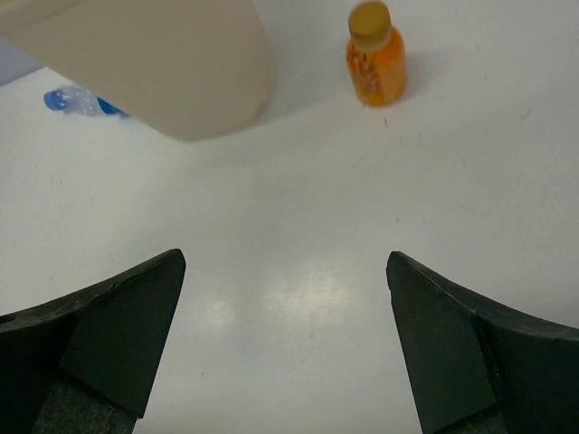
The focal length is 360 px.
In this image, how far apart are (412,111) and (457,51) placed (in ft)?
0.298

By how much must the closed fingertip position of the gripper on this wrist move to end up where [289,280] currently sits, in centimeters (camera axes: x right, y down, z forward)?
(-0.4, 5.9, 27.0)

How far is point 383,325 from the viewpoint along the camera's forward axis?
37.5cm

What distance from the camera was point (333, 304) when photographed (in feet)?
1.300

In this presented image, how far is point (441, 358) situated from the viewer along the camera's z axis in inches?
3.70

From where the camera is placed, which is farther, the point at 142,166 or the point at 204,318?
the point at 142,166

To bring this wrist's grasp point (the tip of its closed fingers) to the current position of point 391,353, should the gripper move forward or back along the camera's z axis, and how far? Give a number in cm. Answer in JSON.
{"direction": "forward", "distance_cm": 21.7}

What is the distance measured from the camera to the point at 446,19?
1.426 feet

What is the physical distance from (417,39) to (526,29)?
0.390 feet

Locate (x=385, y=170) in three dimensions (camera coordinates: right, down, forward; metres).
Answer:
(0.103, -0.051, 0.413)

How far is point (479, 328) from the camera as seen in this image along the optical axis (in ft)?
0.244

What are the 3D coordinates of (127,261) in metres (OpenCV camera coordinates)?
(-0.242, 0.067, 0.501)

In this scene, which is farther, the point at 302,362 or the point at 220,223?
the point at 220,223

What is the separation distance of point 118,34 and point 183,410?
40.8 centimetres

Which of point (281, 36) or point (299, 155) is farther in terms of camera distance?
point (281, 36)

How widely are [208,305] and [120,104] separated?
0.855 ft

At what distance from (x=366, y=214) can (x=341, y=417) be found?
217mm

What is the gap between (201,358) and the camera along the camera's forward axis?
16.95 inches

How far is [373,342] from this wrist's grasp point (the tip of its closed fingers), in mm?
267

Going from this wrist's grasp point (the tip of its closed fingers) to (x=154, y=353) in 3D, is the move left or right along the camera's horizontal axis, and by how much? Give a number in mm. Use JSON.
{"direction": "left", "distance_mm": 43}

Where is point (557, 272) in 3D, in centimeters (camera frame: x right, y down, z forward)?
(24.9, 5.6, 33.6)

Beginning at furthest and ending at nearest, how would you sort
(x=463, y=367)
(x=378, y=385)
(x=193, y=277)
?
1. (x=193, y=277)
2. (x=378, y=385)
3. (x=463, y=367)

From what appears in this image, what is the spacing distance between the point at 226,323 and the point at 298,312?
0.092 metres

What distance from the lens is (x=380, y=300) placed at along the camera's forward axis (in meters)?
0.381

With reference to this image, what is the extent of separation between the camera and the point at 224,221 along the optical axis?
0.465 meters

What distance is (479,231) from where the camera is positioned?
36.6cm

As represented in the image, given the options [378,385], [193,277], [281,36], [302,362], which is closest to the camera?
[378,385]
